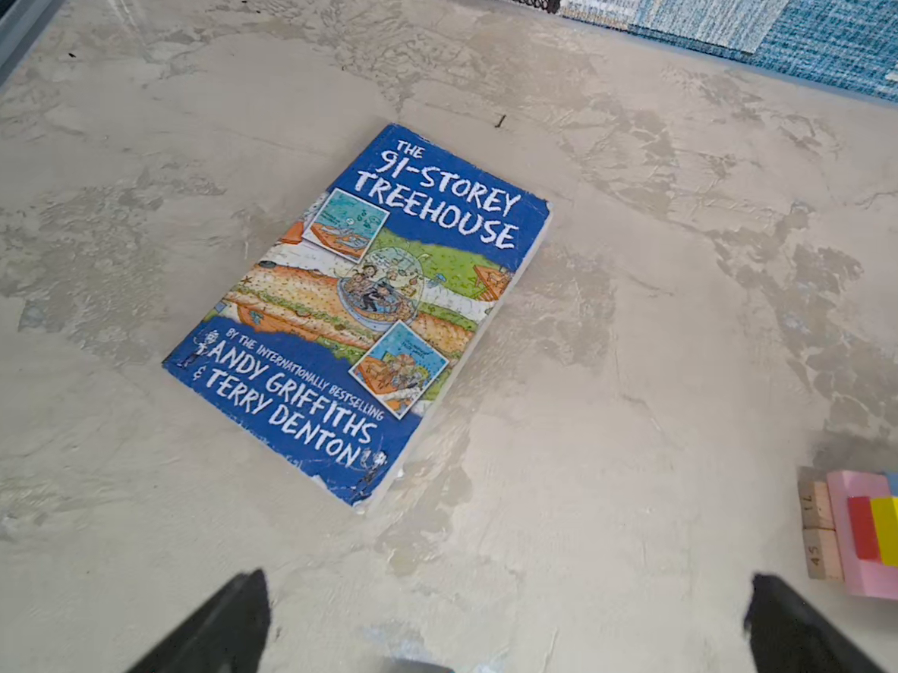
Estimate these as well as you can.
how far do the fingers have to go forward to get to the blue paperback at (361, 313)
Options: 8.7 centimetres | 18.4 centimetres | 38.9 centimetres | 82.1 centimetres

18.4 centimetres

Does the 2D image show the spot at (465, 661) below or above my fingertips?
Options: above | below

below

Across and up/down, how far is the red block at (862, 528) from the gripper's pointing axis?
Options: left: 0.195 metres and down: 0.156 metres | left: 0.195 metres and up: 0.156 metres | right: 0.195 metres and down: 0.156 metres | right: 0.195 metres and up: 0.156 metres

right: 0.195 metres and down: 0.156 metres

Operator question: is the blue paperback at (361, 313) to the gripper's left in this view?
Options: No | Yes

Yes

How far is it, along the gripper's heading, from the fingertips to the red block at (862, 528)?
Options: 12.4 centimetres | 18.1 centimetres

12.4 centimetres

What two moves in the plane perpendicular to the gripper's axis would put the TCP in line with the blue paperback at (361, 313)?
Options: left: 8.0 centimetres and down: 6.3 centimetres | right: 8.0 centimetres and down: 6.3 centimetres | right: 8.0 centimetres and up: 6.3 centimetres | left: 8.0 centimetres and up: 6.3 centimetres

left: 8.0 centimetres and down: 6.3 centimetres

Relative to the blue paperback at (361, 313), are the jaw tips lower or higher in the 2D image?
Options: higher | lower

lower

